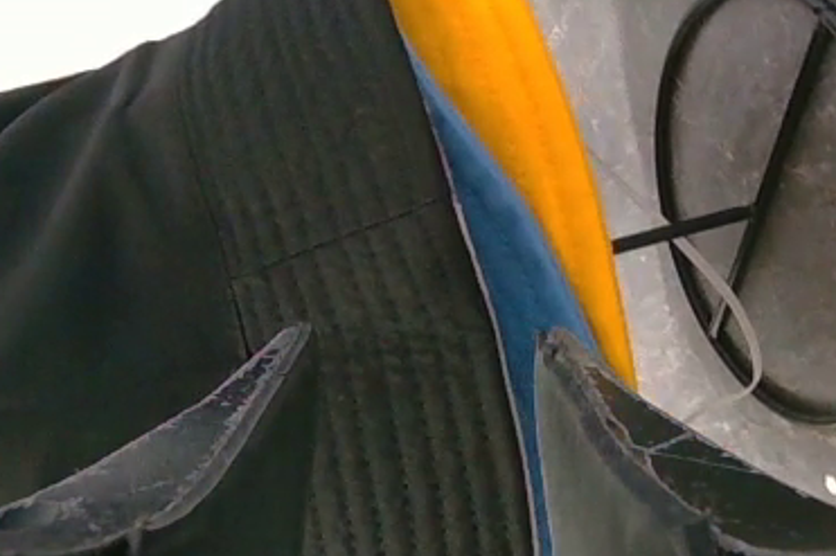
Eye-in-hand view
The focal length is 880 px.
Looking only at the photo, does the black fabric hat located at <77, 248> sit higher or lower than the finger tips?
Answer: Higher
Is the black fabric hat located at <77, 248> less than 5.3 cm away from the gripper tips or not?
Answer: No
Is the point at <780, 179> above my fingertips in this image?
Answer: Yes
